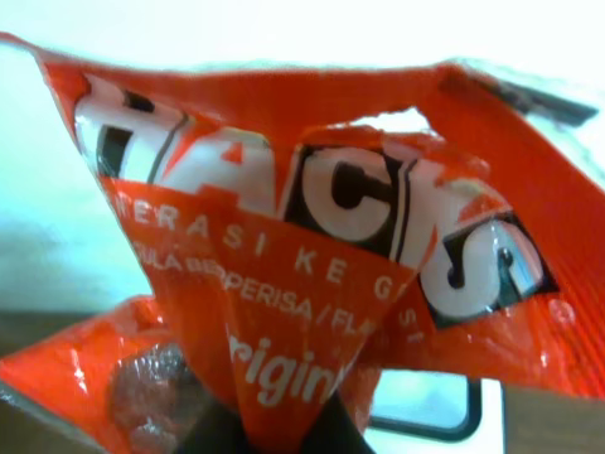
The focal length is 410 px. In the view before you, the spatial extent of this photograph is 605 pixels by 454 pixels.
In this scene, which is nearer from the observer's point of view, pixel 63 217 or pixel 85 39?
pixel 85 39

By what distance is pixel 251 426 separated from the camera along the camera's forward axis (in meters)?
0.060

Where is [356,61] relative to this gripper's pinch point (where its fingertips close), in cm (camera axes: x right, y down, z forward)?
(3.4, -11.7, 11.0)

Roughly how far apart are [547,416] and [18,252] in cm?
55.0

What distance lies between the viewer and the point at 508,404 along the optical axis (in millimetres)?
261

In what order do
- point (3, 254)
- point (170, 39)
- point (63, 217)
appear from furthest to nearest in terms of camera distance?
point (3, 254) > point (63, 217) > point (170, 39)

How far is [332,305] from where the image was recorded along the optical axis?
2.72 inches

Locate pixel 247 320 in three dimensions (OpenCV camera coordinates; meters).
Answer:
(-0.009, 0.016, 0.068)

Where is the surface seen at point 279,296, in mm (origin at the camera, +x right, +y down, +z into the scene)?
(-4, 12, 69)

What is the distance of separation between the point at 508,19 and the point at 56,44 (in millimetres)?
256

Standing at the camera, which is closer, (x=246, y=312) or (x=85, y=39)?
(x=246, y=312)

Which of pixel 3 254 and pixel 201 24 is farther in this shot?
pixel 3 254

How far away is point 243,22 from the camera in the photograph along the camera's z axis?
0.676 ft

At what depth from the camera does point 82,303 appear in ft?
1.727

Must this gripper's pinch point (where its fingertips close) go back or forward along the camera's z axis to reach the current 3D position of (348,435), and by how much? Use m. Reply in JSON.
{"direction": "back", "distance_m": 0.035}

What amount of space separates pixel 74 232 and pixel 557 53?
415mm

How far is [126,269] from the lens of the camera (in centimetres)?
42.1

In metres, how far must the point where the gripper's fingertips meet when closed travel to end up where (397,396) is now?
0.146

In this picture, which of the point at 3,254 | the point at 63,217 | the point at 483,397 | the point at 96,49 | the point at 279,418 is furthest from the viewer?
the point at 3,254

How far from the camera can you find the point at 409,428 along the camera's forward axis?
0.208 m

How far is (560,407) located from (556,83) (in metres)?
0.184

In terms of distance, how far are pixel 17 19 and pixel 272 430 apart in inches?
11.88

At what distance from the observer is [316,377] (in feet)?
0.219

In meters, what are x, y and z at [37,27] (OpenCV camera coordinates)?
(-0.168, -0.127, 0.244)

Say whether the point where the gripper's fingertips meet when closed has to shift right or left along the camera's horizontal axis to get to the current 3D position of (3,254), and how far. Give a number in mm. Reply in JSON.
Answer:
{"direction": "left", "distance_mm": 378}

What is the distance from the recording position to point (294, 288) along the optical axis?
0.227ft

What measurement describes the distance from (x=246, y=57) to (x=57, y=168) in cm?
22.0
